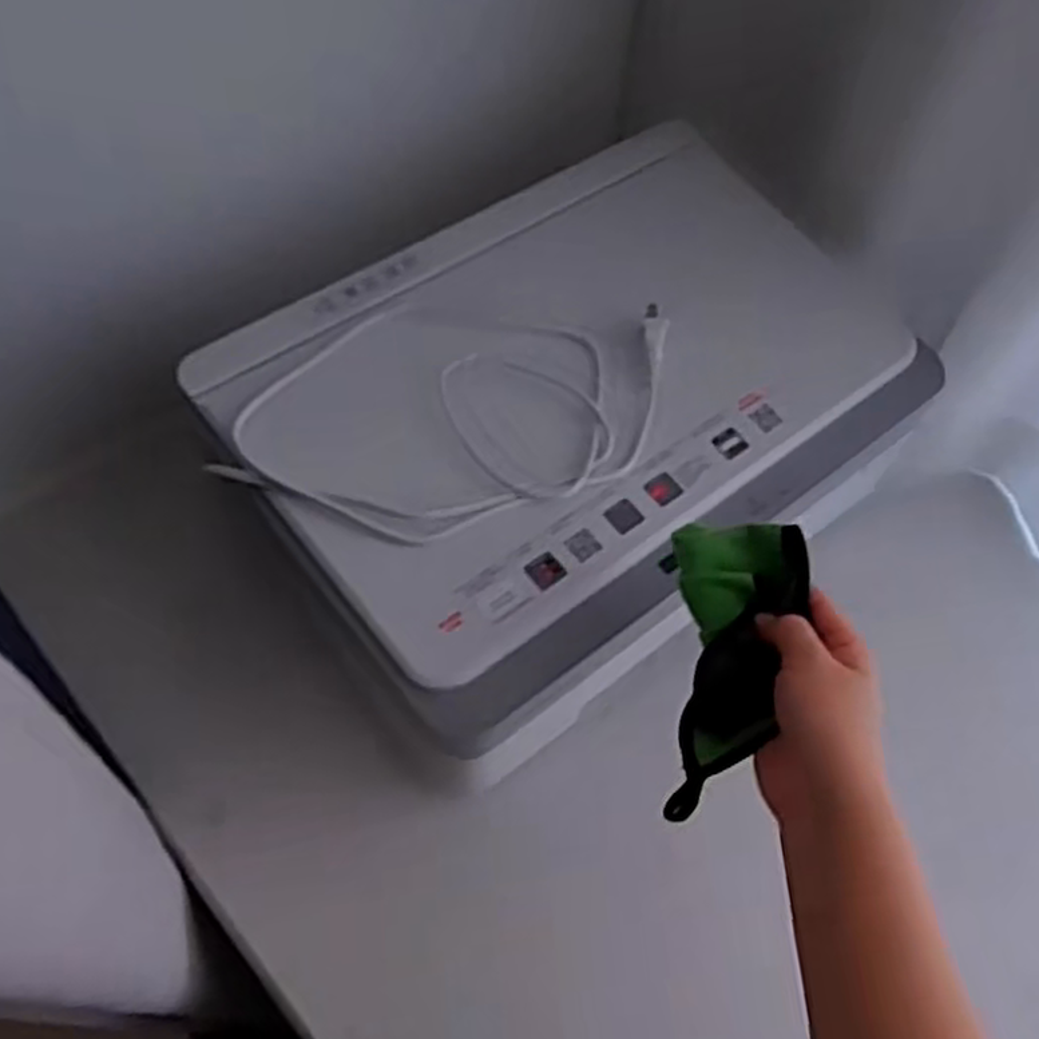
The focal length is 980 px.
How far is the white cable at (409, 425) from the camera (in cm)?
63.1
